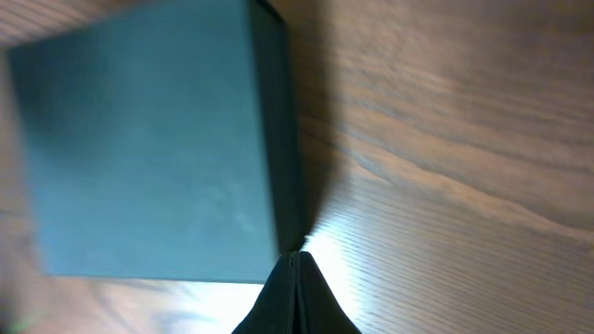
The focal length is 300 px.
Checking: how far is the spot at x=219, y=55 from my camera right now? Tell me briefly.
Roughly 168 millimeters.

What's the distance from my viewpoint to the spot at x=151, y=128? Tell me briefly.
About 187 millimeters.

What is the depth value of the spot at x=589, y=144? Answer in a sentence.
It's 197 millimeters away.

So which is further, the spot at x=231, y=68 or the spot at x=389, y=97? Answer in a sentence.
It would be the spot at x=389, y=97.

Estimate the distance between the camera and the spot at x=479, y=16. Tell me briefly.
About 204 millimeters from the camera.

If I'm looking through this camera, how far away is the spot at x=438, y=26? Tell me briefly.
Depth: 211 millimeters.

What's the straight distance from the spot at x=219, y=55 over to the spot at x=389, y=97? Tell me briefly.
Somewhere around 128 millimeters.

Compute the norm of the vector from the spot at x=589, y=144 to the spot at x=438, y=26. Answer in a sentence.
They're about 126 millimeters apart.

